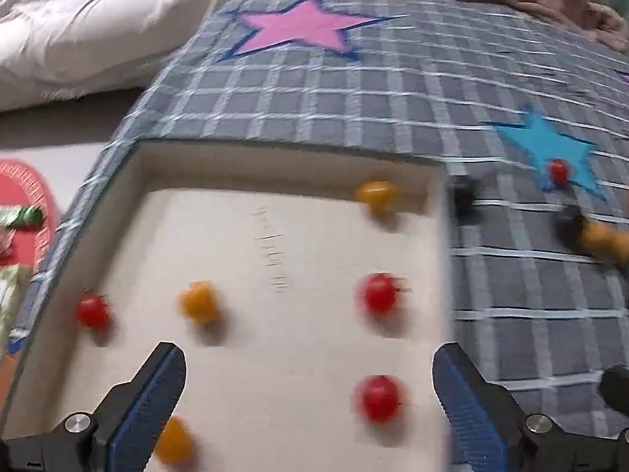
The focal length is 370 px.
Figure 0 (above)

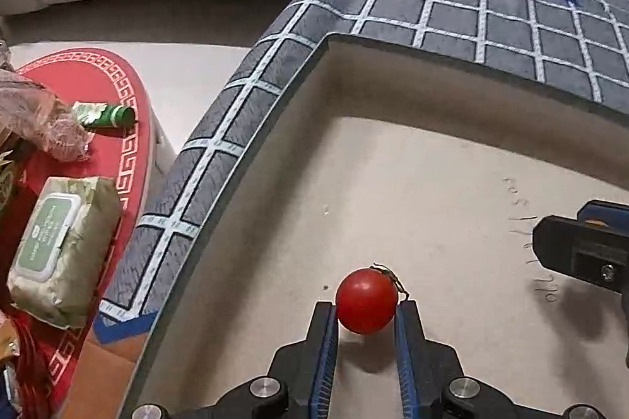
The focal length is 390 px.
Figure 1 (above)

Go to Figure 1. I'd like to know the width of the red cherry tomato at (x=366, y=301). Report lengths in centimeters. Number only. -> 2.4
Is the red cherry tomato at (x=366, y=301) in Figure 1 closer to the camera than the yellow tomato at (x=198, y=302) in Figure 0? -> yes
